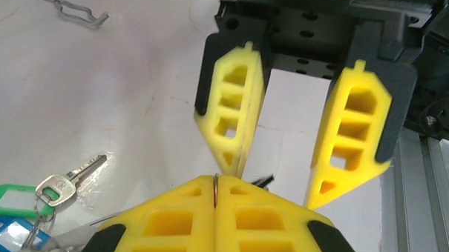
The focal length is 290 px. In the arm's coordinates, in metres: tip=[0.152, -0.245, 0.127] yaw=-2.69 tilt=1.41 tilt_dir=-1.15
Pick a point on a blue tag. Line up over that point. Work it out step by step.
Blue tag: pixel (4, 233)
Going straight down, the gripper lands: below the picture
Offset right in the picture ~ -0.115 m
Offset up in the picture ~ 0.036 m
Picture right, in the arm's axes = (cos(yaw), sin(yaw)) = (cos(-2.69), sin(-2.69)) = (-0.900, -0.436)
Picture up, in the arm's axes = (-sin(yaw), cos(yaw)) = (0.436, -0.900)
Move = offset right * picture right + offset up * picture up = -0.115 * (-0.900, -0.436) + 0.036 * (0.436, -0.900) = (0.119, 0.018) m
Target = tip + move = (0.152, -0.245) + (0.119, 0.018) = (0.271, -0.227) m
Length of the move = sqrt(0.119**2 + 0.018**2) = 0.120 m
Lined up before moving (within 0.02 m)? 0.120 >= 0.02, so no
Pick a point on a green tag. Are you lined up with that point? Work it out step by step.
Green tag: pixel (7, 199)
Going straight down, the gripper lands: below the picture
Offset right in the picture ~ -0.126 m
Offset up in the picture ~ 0.059 m
Picture right, in the arm's axes = (cos(yaw), sin(yaw)) = (cos(-2.69), sin(-2.69)) = (-0.900, -0.436)
Picture up, in the arm's axes = (-sin(yaw), cos(yaw)) = (0.436, -0.900)
Move = offset right * picture right + offset up * picture up = -0.126 * (-0.900, -0.436) + 0.059 * (0.436, -0.900) = (0.139, 0.002) m
Target = tip + move = (0.152, -0.245) + (0.139, 0.002) = (0.291, -0.243) m
Length of the move = sqrt(0.139**2 + 0.002**2) = 0.139 m
Lined up (within 0.02 m)? 0.139 >= 0.02, so no
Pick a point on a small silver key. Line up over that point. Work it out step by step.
Small silver key: pixel (61, 184)
Going straight down, the gripper lands: below the picture
Offset right in the picture ~ -0.097 m
Offset up in the picture ~ 0.074 m
Picture right, in the arm's axes = (cos(yaw), sin(yaw)) = (cos(-2.69), sin(-2.69)) = (-0.900, -0.436)
Picture up, in the arm's axes = (-sin(yaw), cos(yaw)) = (0.436, -0.900)
Move = offset right * picture right + offset up * picture up = -0.097 * (-0.900, -0.436) + 0.074 * (0.436, -0.900) = (0.120, -0.024) m
Target = tip + move = (0.152, -0.245) + (0.120, -0.024) = (0.272, -0.269) m
Length of the move = sqrt(0.120**2 + (-0.024)**2) = 0.122 m
Lined up before moving (within 0.02 m)? 0.122 >= 0.02, so no
